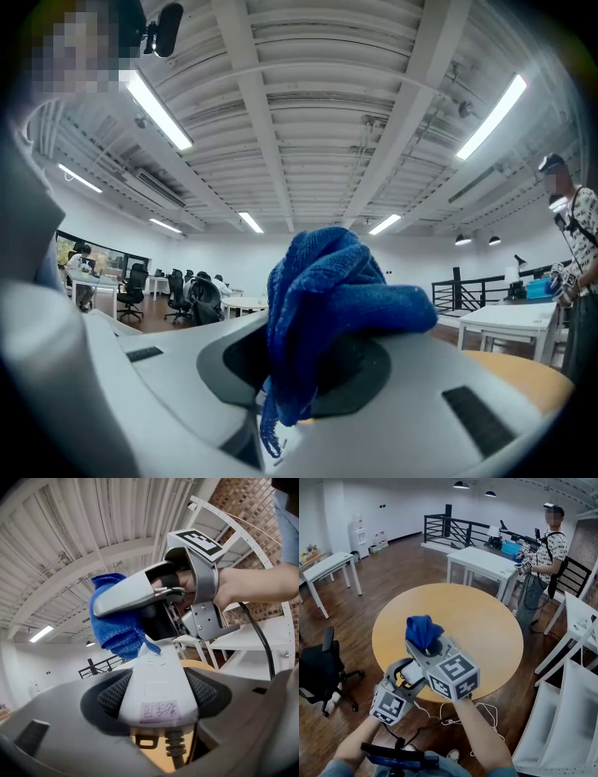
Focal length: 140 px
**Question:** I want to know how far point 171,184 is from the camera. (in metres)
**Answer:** 2.29 m

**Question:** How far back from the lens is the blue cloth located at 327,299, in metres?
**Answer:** 0.07 m

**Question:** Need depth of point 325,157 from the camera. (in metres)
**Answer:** 1.88 m

